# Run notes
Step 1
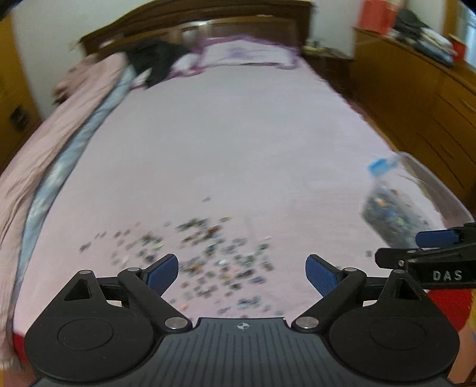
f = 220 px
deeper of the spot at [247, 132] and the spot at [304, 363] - The spot at [247, 132].
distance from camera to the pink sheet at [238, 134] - 0.731 m.
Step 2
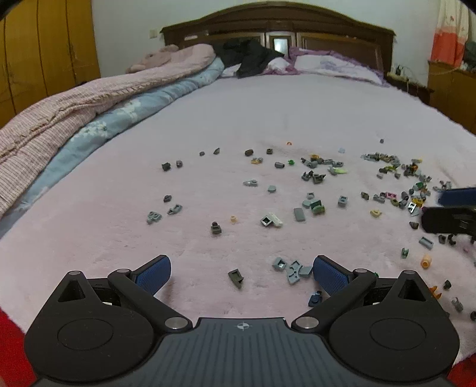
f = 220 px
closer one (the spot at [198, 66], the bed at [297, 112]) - The bed at [297, 112].
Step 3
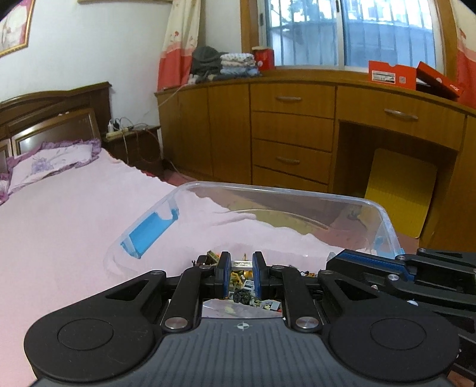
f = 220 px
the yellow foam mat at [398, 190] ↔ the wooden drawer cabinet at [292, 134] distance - 0.716 m.
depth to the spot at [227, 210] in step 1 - 0.518 m.
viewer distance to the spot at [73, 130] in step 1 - 0.751 m.
